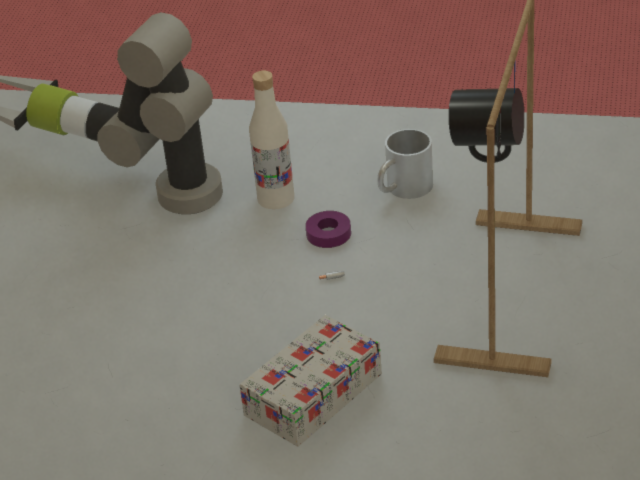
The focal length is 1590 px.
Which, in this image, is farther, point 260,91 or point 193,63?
point 193,63

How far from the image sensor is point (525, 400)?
2152 millimetres

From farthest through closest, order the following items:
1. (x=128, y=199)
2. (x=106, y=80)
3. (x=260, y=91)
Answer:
(x=106, y=80) > (x=128, y=199) > (x=260, y=91)

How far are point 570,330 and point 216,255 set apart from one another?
0.559 metres

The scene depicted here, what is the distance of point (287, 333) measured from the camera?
2.295 metres

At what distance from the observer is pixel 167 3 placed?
453.4 cm

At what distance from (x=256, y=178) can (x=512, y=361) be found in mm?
550

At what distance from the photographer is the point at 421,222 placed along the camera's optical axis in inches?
97.51

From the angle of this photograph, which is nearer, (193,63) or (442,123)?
(442,123)

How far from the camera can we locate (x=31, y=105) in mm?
2578

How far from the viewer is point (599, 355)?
221.1cm

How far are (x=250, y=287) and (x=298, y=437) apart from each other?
34.4cm

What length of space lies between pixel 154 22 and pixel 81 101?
239 mm

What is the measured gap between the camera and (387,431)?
2125 mm

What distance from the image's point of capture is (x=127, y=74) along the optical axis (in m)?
2.412

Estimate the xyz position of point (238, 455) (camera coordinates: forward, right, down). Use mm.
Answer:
(2111, -108, 285)

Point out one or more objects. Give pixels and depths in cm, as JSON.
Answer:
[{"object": "mug", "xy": [407, 164], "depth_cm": 248.6}]

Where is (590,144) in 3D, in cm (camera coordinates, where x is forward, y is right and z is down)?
(260.7, 44.3, -15.6)
